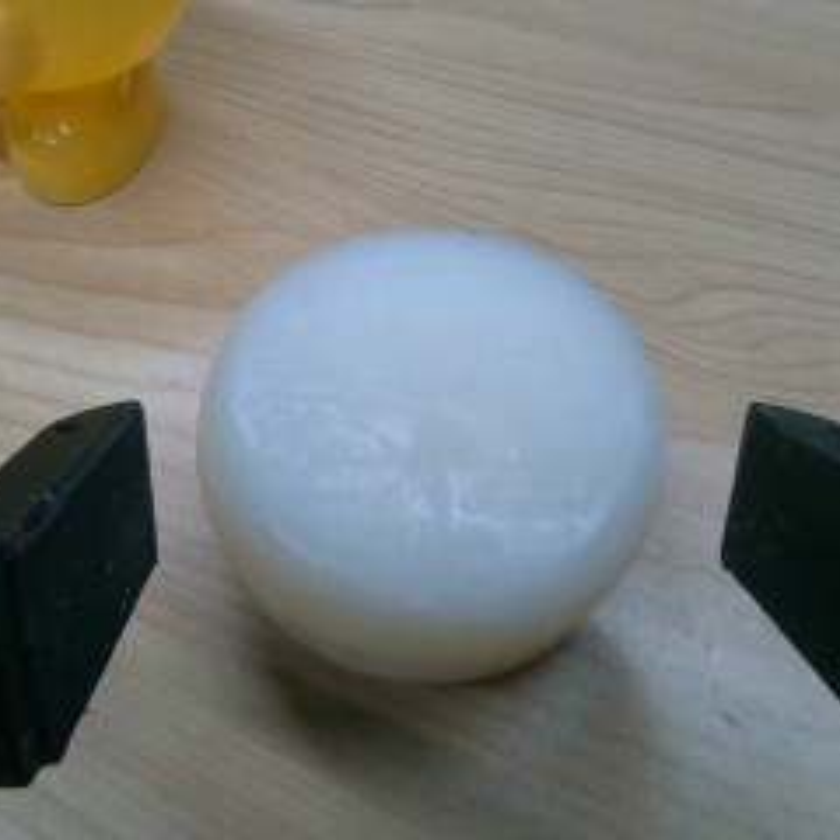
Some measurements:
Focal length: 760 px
Input: How broad is the white ball at 432,442?
[1] 3.4 cm
[2] 6.1 cm
[3] 1.9 cm
[4] 10.9 cm
Output: [2]
Input: Camera-to-white ball at 432,442 range?
[1] 2.4 cm
[2] 19.8 cm
[3] 4.8 cm
[4] 9.8 cm
Output: [4]
